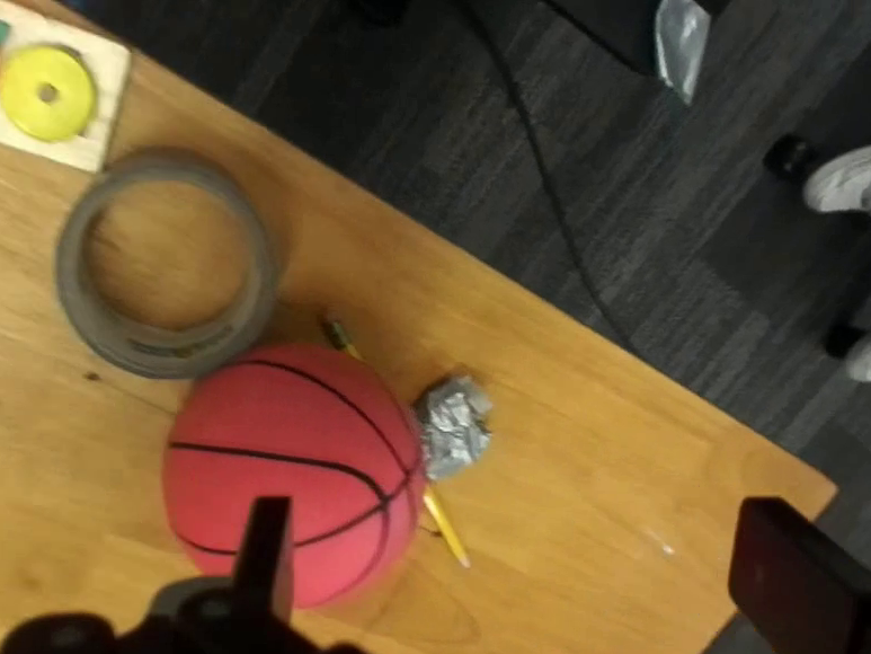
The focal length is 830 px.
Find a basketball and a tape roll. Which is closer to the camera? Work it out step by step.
Basketball: pixel (294, 426), depth ≈ 33.3 cm
Tape roll: pixel (154, 351), depth ≈ 37.1 cm
Comparison: 33.3 < 37.1
Answer: basketball
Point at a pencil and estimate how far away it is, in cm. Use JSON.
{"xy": [329, 325], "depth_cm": 41.3}
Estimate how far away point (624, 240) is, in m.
1.404
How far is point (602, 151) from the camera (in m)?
1.330
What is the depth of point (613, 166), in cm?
134.5
